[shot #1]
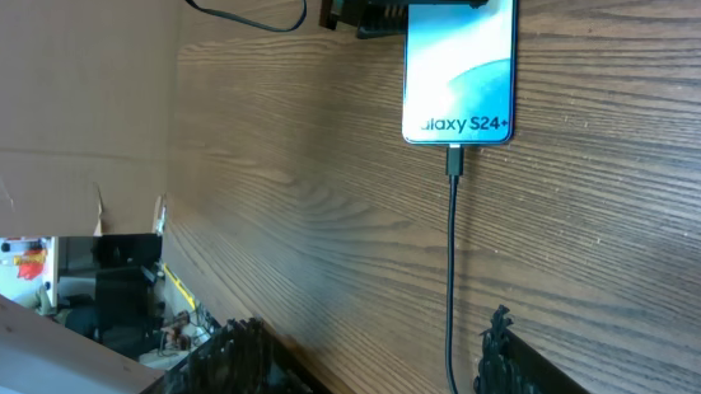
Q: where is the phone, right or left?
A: right
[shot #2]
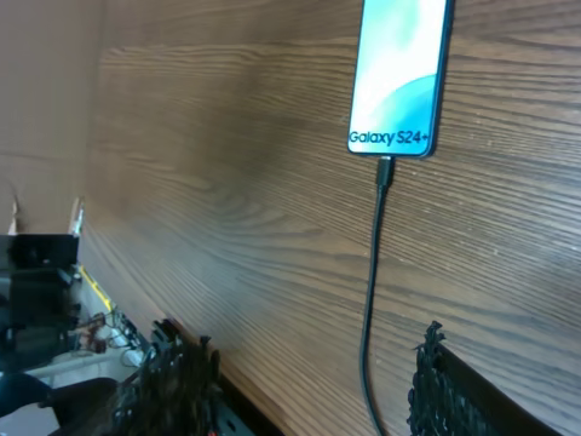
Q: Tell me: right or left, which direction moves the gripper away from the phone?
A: left
